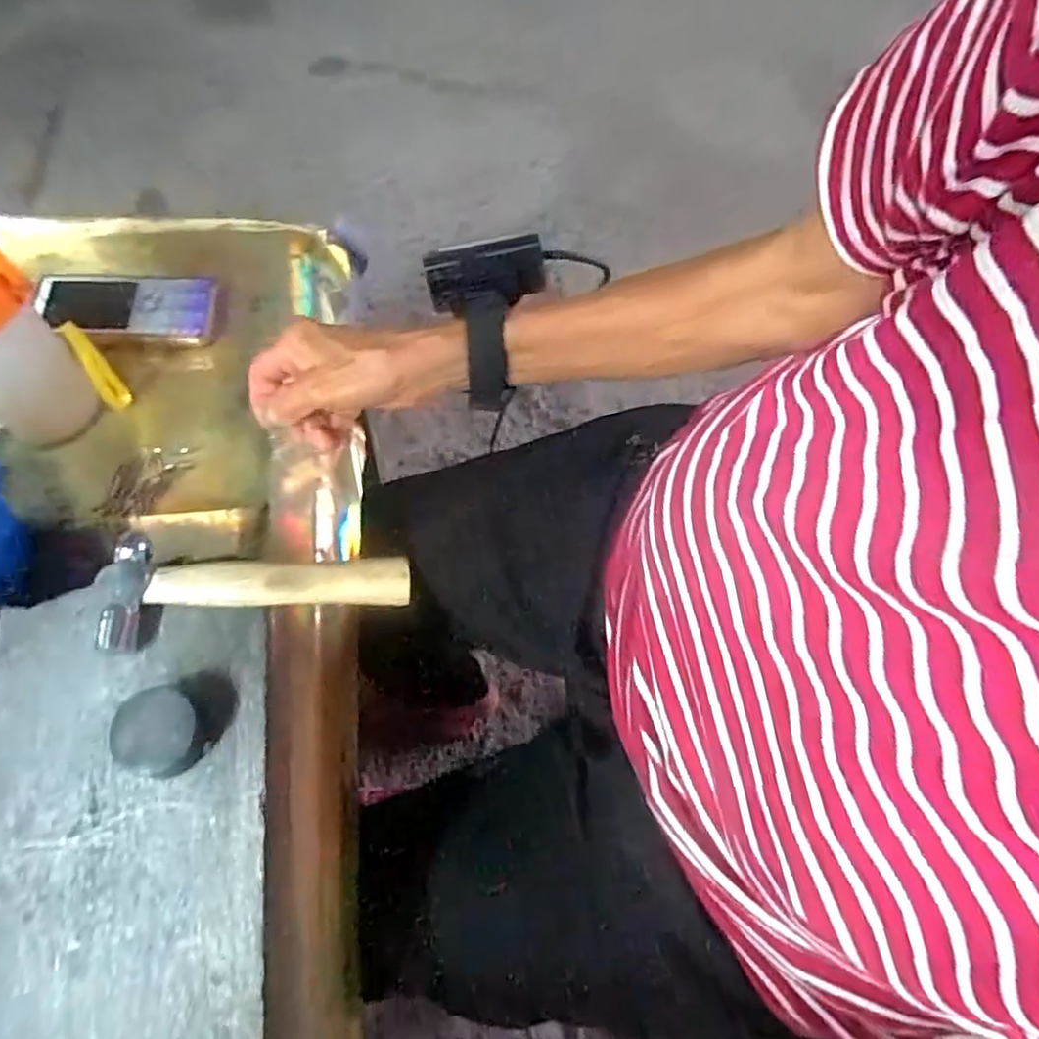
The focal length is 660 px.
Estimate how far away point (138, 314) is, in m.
0.464
